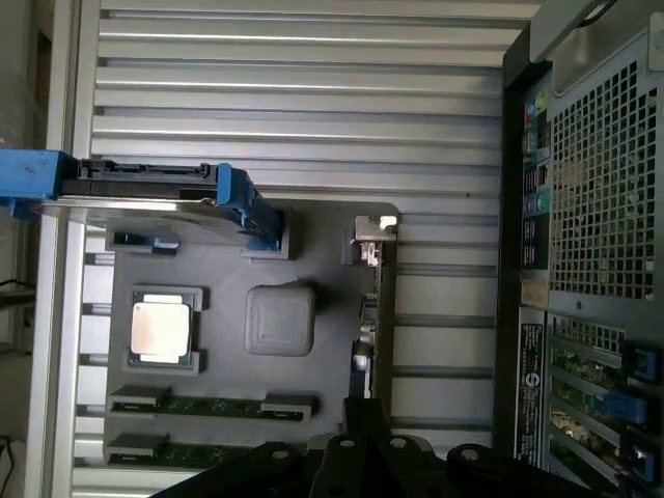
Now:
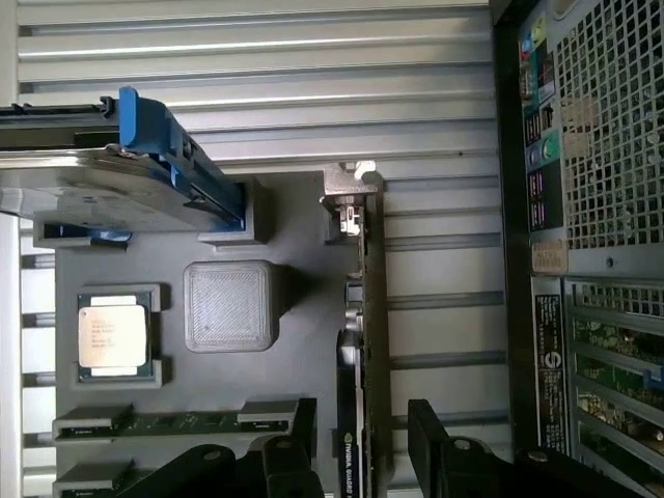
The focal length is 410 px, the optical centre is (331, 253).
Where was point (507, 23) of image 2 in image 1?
[517, 88]
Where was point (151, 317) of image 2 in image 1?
[194, 316]
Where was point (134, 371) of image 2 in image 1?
[176, 360]
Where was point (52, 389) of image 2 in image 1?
[104, 369]
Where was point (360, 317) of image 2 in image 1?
[373, 333]
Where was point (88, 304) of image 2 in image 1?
[142, 300]
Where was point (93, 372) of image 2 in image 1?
[142, 358]
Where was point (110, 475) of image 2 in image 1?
[150, 445]
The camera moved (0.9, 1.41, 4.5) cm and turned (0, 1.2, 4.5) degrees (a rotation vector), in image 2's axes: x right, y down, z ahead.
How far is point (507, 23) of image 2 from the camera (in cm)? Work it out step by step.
Same point in image 1: (517, 88)
Lens distortion: small
Corrected for the turn = (517, 88) rotated by (0, -1.2, -4.5) degrees = (493, 76)
Disparity in y = 76 - 23 = 53 px
Pixels from centre = 76 - 253 = -177 px
Depth = (focal length * move down - pixels from centre * move ahead) / disparity = (410 * 1.41 - (-177) * 4.5) / 53 = (578.1 - (-796.5)) / 53 = 1374.6 / 53 = 25.9 cm
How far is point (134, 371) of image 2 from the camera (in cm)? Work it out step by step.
Same point in image 1: (176, 360)
Lens distortion: small
Corrected for the turn = (176, 360) rotated by (0, -1.2, -4.5) degrees = (175, 373)
Disparity in x = 175 - 134 = 41 px
Pixels from centre = 175 - 331 = -156 px
Depth = (focal length * move right - pixels from centre * move ahead) / disparity = (410 * 0.9 - (-156) * 4.5) / 41 = (369 - (-702)) / 41 = 1071 / 41 = 26.1 cm
